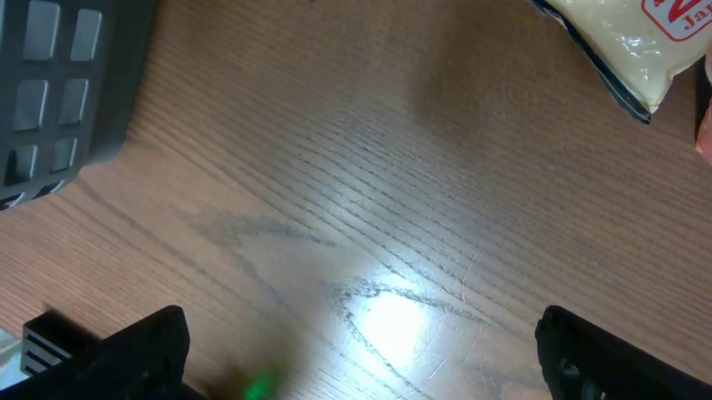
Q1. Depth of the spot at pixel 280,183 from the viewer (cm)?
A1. Roughly 23.3 cm.

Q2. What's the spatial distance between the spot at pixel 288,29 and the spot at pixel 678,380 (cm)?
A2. Straight line: 21.3 cm.

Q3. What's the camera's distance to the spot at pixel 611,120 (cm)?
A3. That's 17.5 cm.

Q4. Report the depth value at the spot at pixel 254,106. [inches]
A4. Its depth is about 8.8 in.

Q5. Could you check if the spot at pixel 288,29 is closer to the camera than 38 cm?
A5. Yes.

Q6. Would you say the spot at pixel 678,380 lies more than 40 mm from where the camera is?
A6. Yes.

